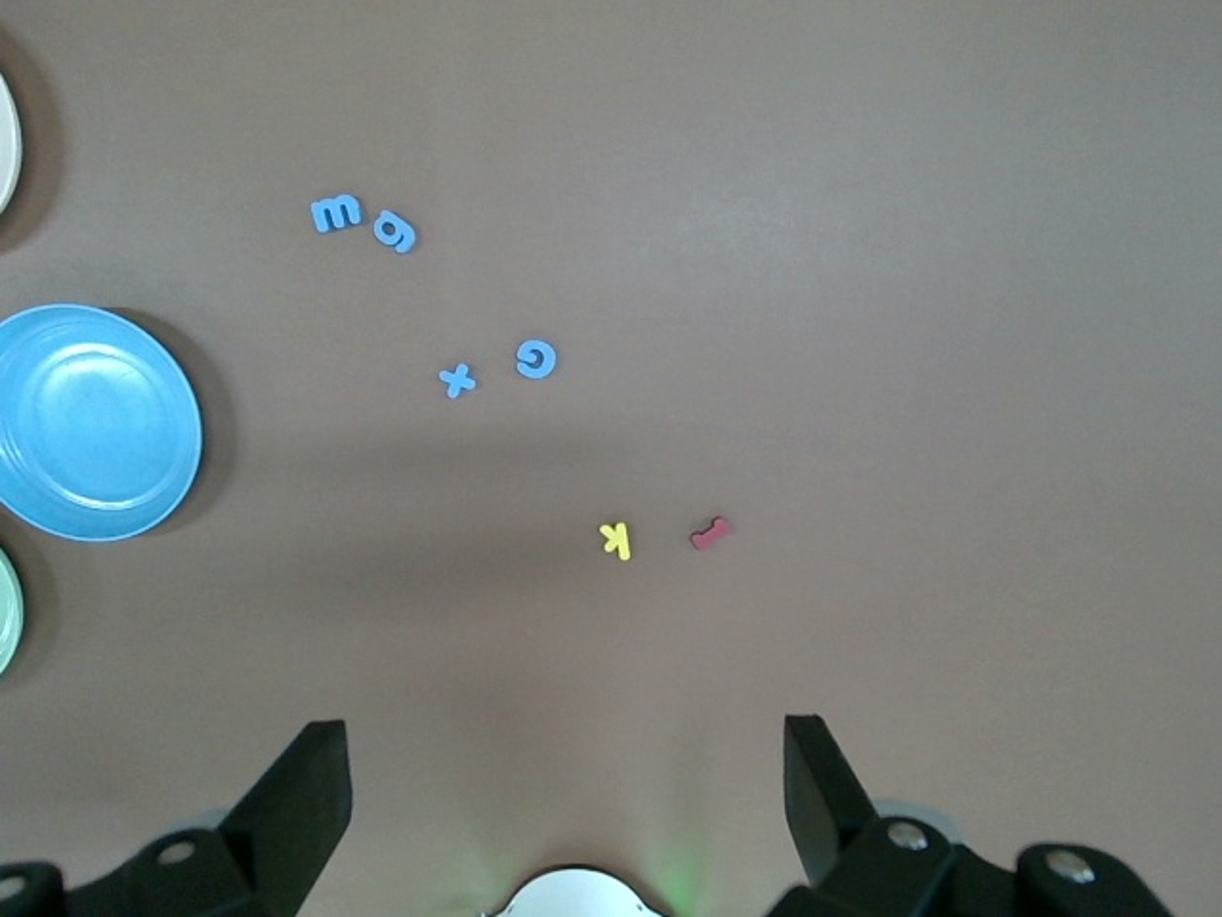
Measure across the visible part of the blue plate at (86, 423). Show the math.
Actual span ≈ 19.5 cm
Edge pixels: (102, 310), (102, 541)
Span in pixels = 541 - 310 = 231 px
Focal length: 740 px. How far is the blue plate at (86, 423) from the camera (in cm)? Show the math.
Distance = focal length * actual span / span in pixels = 740 * 19.5 / 231 = 62.5 cm
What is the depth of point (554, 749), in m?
0.69
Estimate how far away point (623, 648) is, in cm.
66.8
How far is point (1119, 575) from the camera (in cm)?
65.0
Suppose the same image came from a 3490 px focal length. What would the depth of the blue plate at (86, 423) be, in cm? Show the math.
Distance = focal length * actual span / span in pixels = 3490 * 19.5 / 231 = 294.6 cm
